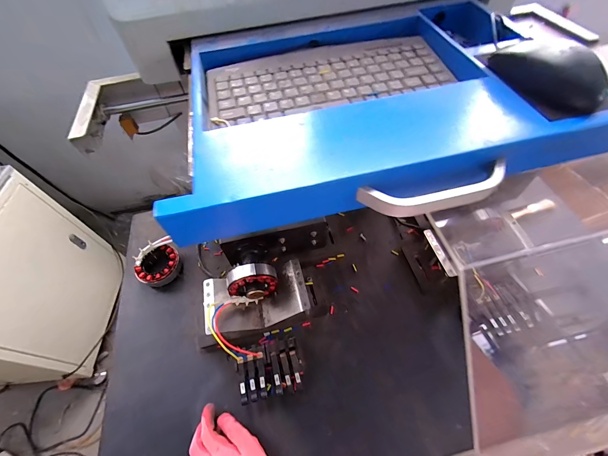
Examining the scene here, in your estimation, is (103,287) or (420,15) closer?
(420,15)

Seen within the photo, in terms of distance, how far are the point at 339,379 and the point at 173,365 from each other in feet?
0.96

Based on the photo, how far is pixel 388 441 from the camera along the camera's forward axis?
0.42m

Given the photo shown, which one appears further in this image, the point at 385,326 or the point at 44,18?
the point at 44,18

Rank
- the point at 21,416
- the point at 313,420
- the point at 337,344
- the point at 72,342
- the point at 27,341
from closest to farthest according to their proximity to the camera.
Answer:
the point at 313,420 → the point at 337,344 → the point at 27,341 → the point at 72,342 → the point at 21,416

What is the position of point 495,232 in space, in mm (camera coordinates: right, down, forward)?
(348, 8, 507)

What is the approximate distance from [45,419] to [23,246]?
732 millimetres

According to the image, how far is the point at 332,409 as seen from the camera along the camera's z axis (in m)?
0.45

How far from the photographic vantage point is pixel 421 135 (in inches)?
12.63

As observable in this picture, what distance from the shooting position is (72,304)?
110.4 cm

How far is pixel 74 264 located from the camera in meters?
1.11

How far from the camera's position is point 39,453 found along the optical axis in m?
1.07

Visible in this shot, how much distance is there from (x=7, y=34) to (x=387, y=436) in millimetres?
1945

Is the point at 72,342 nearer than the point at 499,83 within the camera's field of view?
No

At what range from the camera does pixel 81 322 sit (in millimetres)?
1124

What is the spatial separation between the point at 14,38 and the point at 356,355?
1843 millimetres

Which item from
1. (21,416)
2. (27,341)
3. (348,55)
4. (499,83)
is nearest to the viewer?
(499,83)

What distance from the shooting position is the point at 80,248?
44.57 inches

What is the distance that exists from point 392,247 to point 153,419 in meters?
0.53

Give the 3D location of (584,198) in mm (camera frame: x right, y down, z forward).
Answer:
(1006, -107, 1004)

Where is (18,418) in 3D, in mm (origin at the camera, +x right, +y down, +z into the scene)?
(-1224, 816, 1201)

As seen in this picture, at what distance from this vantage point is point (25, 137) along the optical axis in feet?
4.36

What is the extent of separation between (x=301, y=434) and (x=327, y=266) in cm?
28.9
